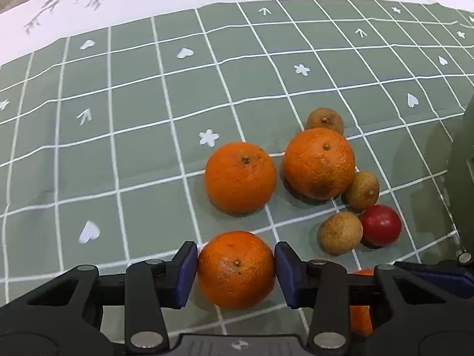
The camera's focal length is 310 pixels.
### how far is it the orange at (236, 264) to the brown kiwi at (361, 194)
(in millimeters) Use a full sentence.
Between the orange at (236, 264) and the brown kiwi at (361, 194), the distance is 101 mm.

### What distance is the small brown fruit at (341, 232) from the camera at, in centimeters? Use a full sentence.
The distance between the lens and the small brown fruit at (341, 232) is 17.5 cm.

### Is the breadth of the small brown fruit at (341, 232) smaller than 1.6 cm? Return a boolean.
False

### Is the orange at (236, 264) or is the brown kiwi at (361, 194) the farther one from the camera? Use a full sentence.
Looking at the orange at (236, 264) and the brown kiwi at (361, 194), the one further back is the brown kiwi.

